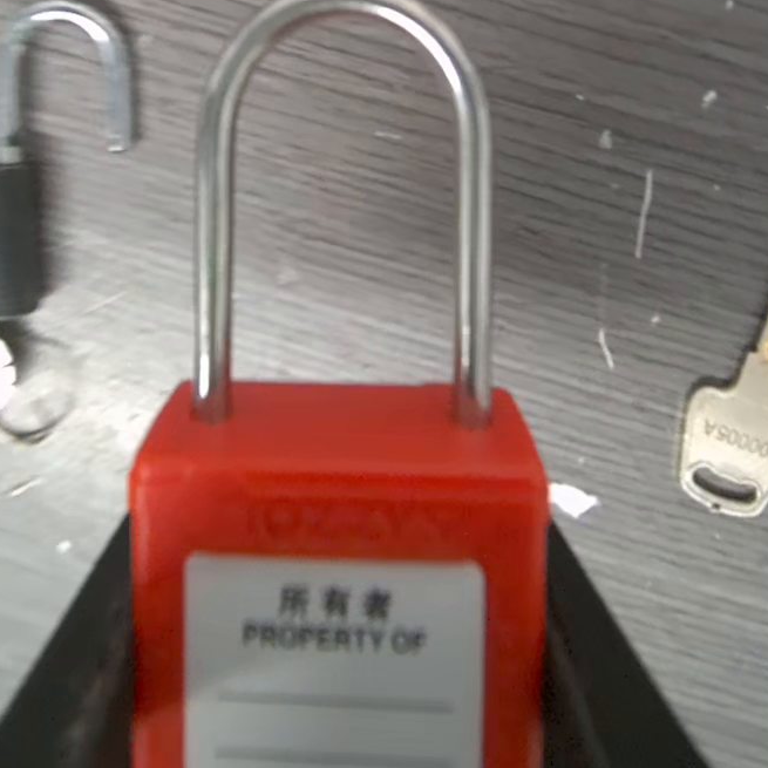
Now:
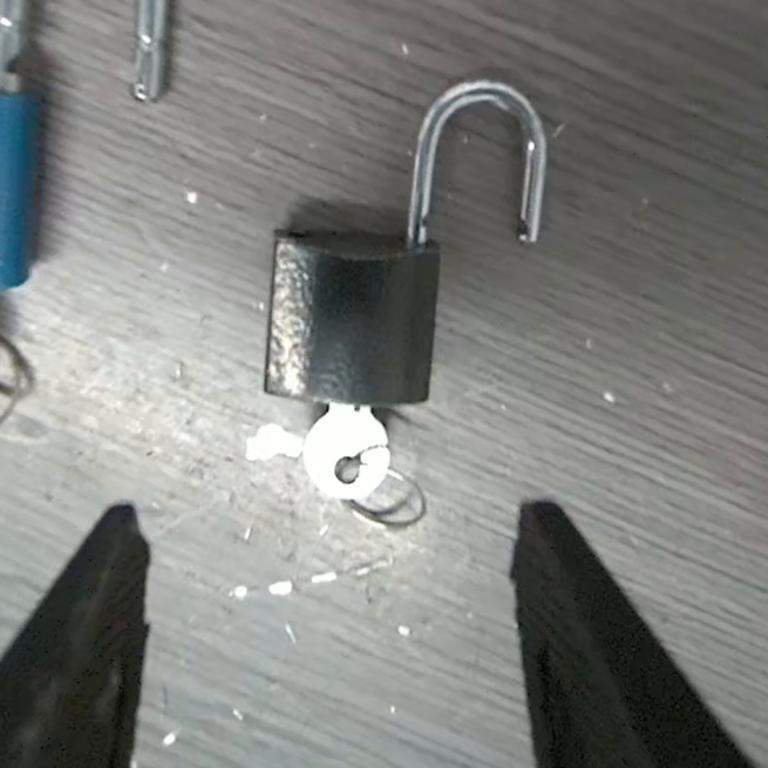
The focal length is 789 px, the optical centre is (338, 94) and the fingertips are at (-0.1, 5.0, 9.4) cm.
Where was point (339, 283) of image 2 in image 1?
out of view
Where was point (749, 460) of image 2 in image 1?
[373, 341]
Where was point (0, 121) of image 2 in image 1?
out of view
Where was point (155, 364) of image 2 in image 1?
out of view
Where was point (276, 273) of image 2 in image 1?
out of view
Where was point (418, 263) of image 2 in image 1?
out of view
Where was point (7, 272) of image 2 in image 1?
out of view
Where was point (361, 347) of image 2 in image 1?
out of view
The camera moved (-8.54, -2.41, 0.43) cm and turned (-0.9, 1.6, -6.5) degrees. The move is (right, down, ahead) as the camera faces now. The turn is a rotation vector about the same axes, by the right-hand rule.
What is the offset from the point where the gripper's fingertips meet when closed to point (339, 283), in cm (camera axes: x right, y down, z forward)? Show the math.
Same point in image 1: out of view, so can't triangulate
Depth by eye ≈ 14.4 cm
Right of the camera ≈ 0.0 cm
Down from the camera ≈ 3.2 cm
From the fingertips = (right, down, depth) - fingertips = (0.0, 3.2, 14.4) - (-0.1, 5.0, 9.4) = (0.1, -1.8, 5.0) cm
Is that point where the fingertips would close? no
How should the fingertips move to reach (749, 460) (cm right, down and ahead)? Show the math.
Same point in image 1: (373, 341)
Lens distortion: small
Without the rotation = (373, 341) rotated by (0.9, -1.6, 6.5) degrees = (324, 329)
Parallax in x = 324 - 749 = -425 px
Pixels from centre = 324 - 338 = -14 px
Depth = (focal length × move right - pixels from centre × move ahead) / parallax = (789 × (-8.54) - (-14) × 0.43) / (-425) = (-6738.06 - (-6.02)) / (-425) = -6732.04 / (-425) = 15.8 cm
Right of the camera ≈ 8.3 cm
Down from the camera ≈ 6.9 cm
From the fingertips = (right, down, depth) - fingertips = (8.3, 6.9, 15.8) - (-0.1, 5.0, 9.4) = (8.4, 1.9, 6.4) cm
Is that point where the fingertips would close? no
